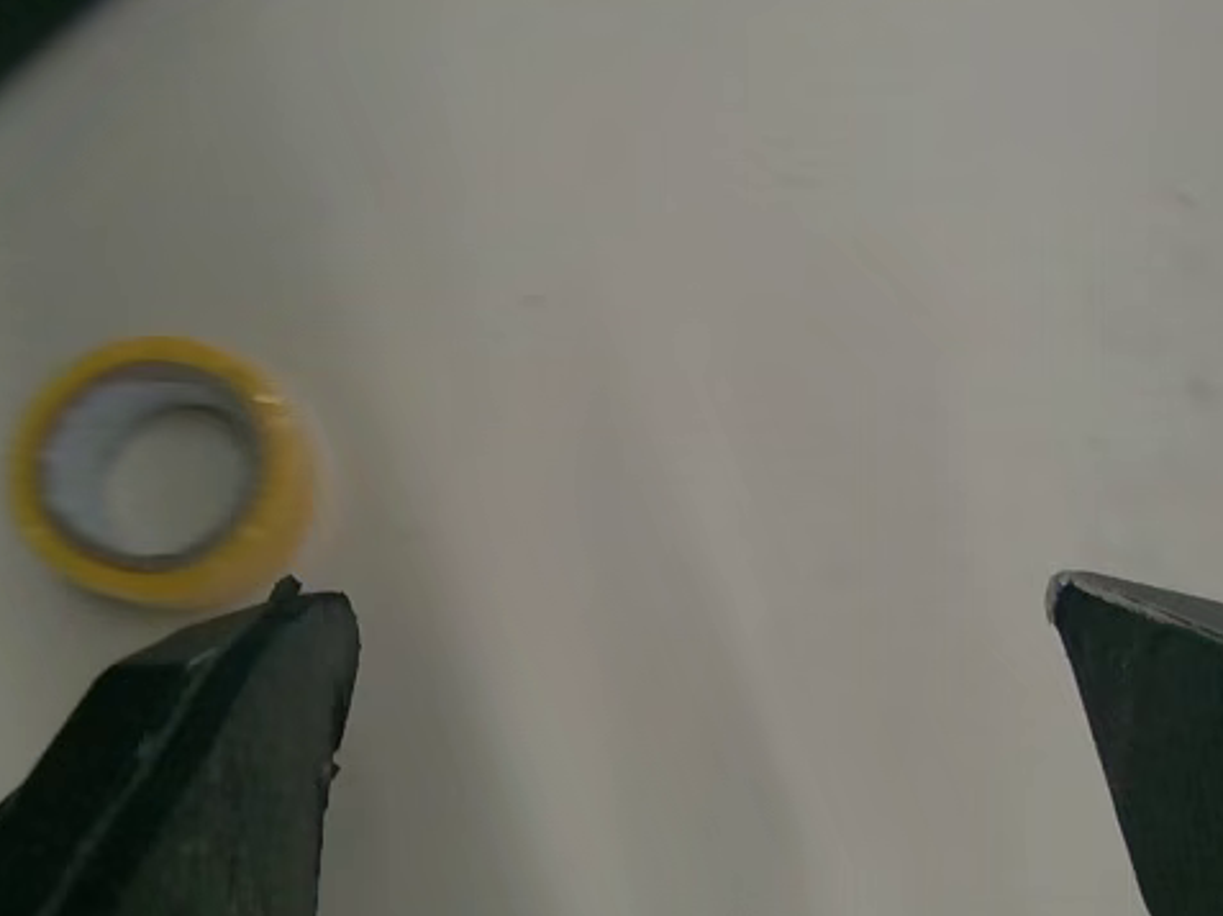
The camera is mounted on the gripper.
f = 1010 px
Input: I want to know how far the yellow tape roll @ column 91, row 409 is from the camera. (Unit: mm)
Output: 177 mm
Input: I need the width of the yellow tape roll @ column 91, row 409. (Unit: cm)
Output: 5.0 cm
